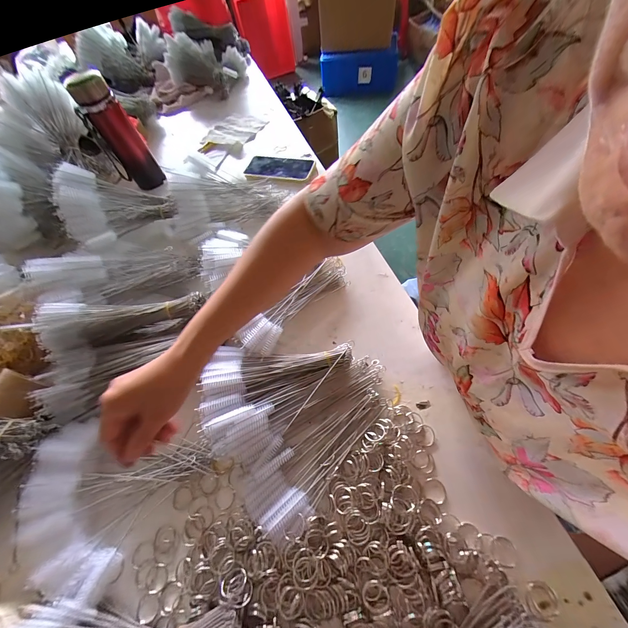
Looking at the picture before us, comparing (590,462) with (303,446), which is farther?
(303,446)

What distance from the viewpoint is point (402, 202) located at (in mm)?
258

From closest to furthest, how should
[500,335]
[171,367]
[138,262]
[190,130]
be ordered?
[500,335] → [171,367] → [138,262] → [190,130]

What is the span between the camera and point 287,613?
26.0 centimetres

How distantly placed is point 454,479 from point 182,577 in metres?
0.315

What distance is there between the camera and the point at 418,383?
1.204 ft

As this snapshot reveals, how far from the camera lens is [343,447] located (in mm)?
328

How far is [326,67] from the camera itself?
73.38 inches

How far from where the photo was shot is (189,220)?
516 millimetres

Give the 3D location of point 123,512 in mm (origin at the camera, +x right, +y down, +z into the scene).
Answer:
(-224, 233, 317)

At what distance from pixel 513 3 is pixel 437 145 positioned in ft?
0.229

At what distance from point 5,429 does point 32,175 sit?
0.467m

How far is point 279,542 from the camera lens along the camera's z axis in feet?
0.929

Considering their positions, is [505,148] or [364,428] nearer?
[505,148]

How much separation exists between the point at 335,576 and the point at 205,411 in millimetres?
220

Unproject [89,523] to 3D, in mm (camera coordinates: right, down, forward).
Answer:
(-255, 238, 307)

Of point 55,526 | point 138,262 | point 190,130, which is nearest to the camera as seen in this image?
point 55,526

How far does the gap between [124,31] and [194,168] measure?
0.954 metres

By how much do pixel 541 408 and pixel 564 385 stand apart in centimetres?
4.2

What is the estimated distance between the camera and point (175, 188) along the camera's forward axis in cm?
51.8

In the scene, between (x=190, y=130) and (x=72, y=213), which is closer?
(x=72, y=213)

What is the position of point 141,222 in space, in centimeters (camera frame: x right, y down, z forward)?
(-33.8, -17.8, 52.8)

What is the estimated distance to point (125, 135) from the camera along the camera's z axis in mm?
558
